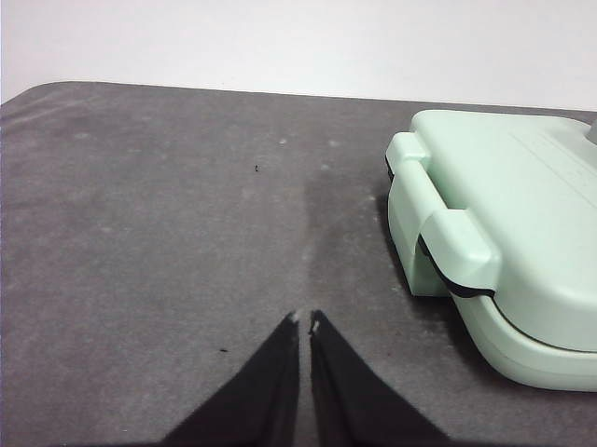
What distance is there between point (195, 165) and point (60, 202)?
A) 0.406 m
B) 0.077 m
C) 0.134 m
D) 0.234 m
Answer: C
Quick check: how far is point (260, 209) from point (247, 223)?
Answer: 0.028 m
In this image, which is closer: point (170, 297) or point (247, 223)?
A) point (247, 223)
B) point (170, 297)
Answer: B
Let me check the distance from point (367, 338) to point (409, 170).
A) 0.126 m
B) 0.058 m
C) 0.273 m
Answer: A
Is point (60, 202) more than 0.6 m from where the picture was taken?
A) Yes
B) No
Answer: B
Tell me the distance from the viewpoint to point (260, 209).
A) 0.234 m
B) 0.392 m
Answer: B
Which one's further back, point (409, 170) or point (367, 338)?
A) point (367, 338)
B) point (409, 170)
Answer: B
